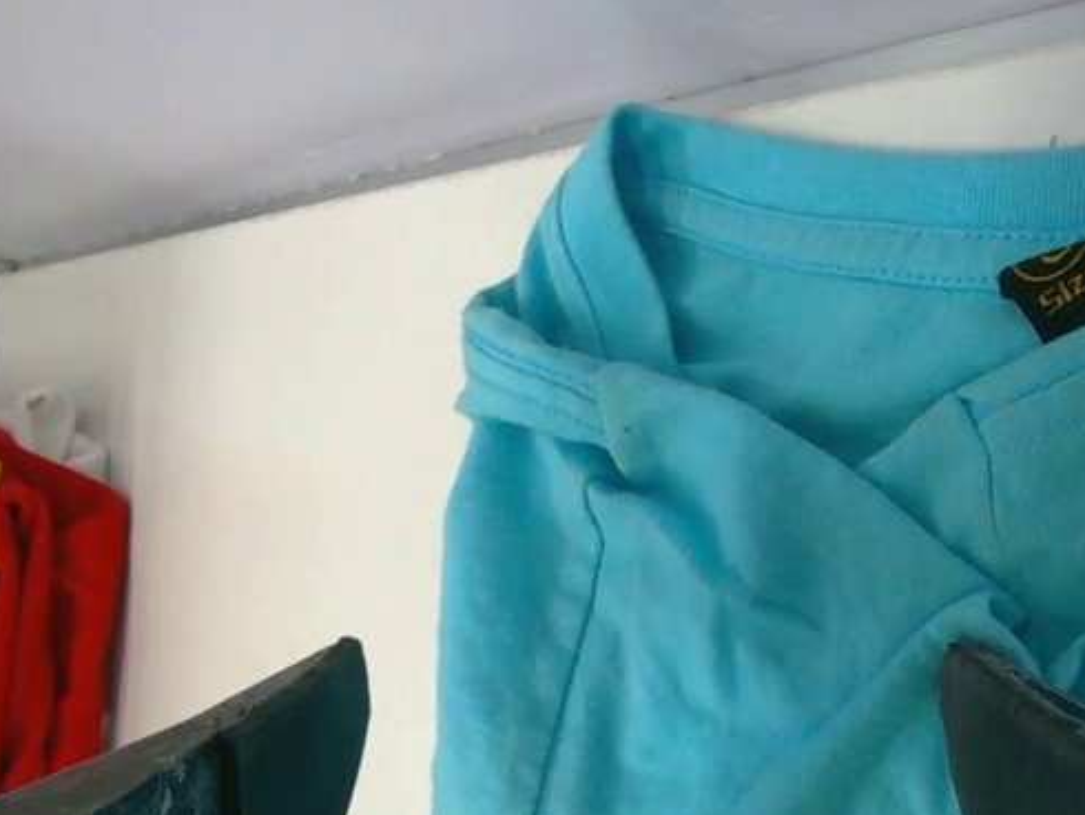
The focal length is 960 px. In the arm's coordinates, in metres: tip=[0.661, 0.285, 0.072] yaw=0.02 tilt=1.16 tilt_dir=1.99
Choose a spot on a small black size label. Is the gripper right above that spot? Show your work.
Small black size label: at (1070, 284)
Spot straight below the gripper: (721, 663)
Gap right in the picture ≈ 0.058 m
Gap up in the picture ≈ 0.055 m
Picture right, in the arm's axes = (cos(yaw), sin(yaw)) = (cos(0.02), sin(0.02)) = (1.000, 0.020)
Picture up, in the arm's axes = (-sin(yaw), cos(yaw)) = (-0.020, 1.000)
Move = gap right × picture right + gap up × picture up = 0.058 × (1.000, 0.020) + 0.055 × (-0.020, 1.000) = (0.057, 0.056) m
New position = tip + move = (0.661, 0.285) + (0.057, 0.056) = (0.718, 0.341) m
Distance to move = √(0.057² + 0.056²) = 0.080 m
Lined up (within 0.02 m)? 0.080 ≥ 0.02, so no
